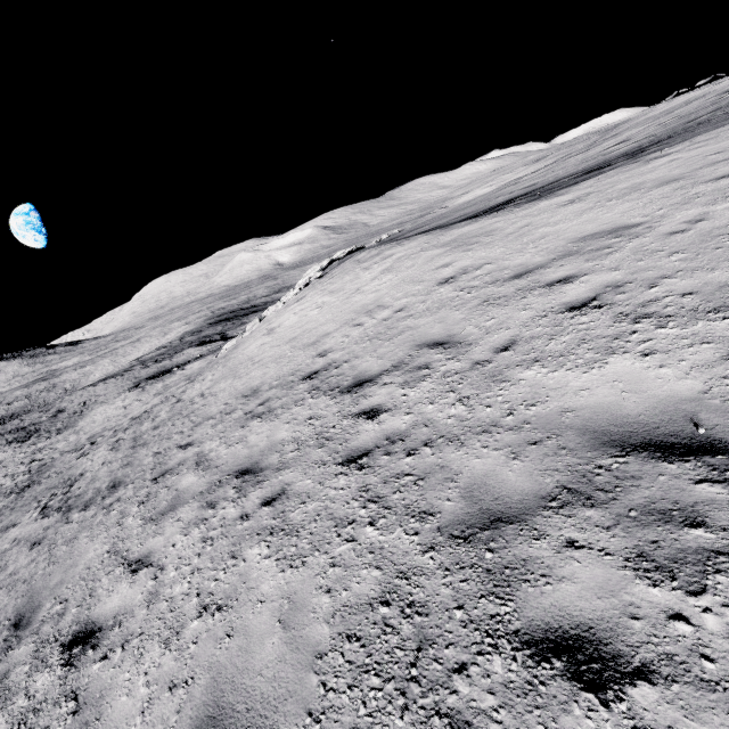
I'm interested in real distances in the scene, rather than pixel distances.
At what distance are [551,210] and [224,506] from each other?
1064 cm

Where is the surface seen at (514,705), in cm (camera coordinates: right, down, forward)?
(87, 198, 211)

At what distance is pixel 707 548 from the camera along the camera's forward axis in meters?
2.36

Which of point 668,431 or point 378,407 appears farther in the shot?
point 378,407

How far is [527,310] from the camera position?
6.25m

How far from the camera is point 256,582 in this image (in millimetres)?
3885

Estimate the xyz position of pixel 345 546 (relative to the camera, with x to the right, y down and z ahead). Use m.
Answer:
(-0.19, 1.87, 3.76)

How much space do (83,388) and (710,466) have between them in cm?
6548

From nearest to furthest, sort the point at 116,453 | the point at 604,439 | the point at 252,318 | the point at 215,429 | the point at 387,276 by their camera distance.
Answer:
the point at 604,439 → the point at 215,429 → the point at 387,276 → the point at 116,453 → the point at 252,318

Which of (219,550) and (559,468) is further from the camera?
(219,550)

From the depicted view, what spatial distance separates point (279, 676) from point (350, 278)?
13.3m

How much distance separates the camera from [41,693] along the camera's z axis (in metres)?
4.08

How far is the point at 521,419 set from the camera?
4.27m

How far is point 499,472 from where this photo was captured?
3.71 metres

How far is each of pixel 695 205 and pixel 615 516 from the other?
6931mm

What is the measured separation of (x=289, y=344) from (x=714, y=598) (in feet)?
37.1

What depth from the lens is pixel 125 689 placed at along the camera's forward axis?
355cm

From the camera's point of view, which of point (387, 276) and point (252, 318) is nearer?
point (387, 276)

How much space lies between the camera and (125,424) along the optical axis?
19641 mm

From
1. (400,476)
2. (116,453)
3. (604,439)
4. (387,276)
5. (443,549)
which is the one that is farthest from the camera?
(116,453)

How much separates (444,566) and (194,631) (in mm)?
2723

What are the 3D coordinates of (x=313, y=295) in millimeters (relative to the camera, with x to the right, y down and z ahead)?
(-2238, -3043, 16094)

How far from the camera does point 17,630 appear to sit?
220 inches
